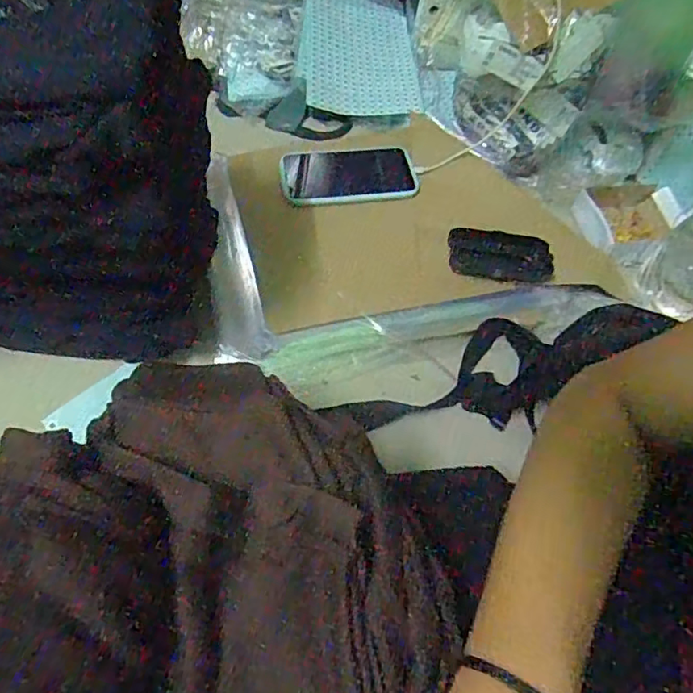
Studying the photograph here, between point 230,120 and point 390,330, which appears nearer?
point 390,330

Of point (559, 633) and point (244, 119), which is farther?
point (244, 119)

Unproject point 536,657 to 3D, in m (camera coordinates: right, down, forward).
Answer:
(0.085, 0.139, 0.277)

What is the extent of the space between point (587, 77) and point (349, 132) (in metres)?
0.30

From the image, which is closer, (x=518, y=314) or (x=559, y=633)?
(x=559, y=633)

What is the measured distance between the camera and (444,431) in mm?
545

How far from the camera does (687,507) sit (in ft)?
0.94

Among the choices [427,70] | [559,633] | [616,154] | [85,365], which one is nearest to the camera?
[559,633]

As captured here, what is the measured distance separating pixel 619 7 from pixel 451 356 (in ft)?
1.39

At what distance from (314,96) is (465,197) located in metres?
0.25

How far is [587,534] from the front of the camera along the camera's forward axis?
297 millimetres

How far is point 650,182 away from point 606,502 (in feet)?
1.84

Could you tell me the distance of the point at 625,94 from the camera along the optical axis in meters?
0.65

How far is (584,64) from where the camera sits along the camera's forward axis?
610mm

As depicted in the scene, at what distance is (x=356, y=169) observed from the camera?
0.65m

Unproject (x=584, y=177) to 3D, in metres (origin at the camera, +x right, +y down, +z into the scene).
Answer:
(0.308, -0.225, 0.713)

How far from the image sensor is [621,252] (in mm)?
659

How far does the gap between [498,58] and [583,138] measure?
6.68 inches

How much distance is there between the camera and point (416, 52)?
78.0 cm

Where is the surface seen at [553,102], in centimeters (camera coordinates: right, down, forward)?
(25.0, -30.0, 64.8)

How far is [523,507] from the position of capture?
0.31 meters

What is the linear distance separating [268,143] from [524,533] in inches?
24.02

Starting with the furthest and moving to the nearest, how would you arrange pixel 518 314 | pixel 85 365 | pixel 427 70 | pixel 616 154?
1. pixel 427 70
2. pixel 616 154
3. pixel 518 314
4. pixel 85 365
